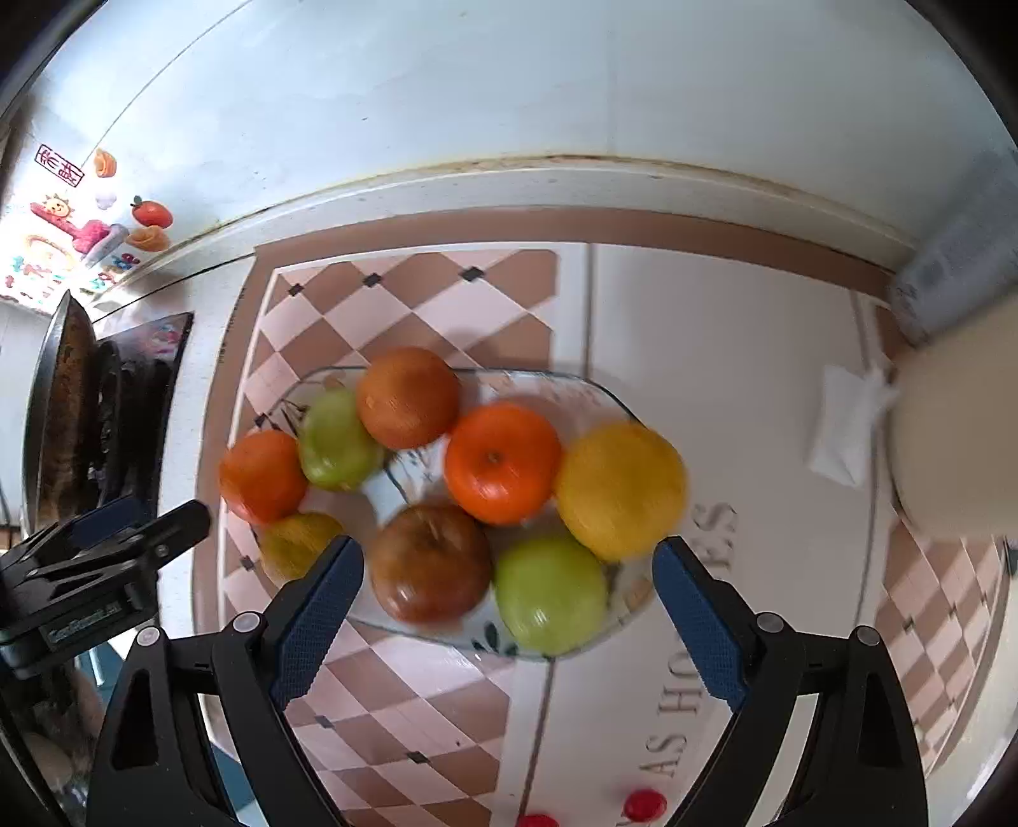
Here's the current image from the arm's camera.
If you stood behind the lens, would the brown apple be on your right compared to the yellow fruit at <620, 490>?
No.

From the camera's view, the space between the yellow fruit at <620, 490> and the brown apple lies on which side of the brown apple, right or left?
Right.

